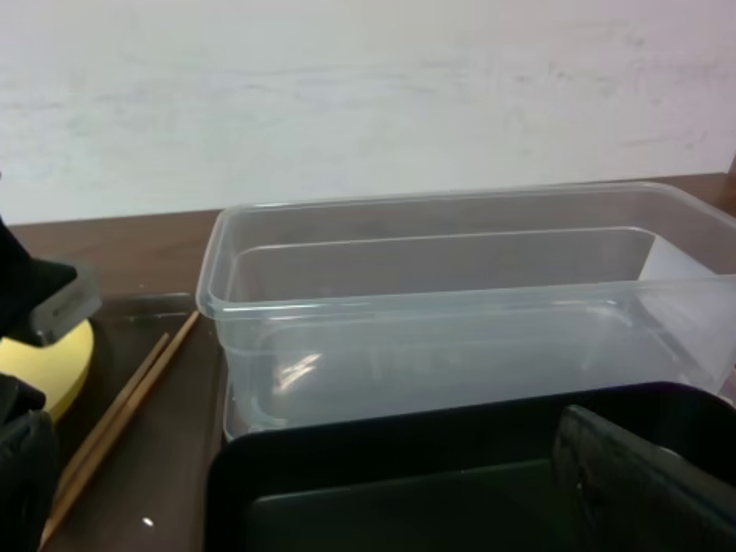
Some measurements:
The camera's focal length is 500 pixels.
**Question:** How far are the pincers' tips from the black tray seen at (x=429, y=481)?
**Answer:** About 20.1 cm

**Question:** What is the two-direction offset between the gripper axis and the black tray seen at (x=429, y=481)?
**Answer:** 7.0 cm right, 14.1 cm down

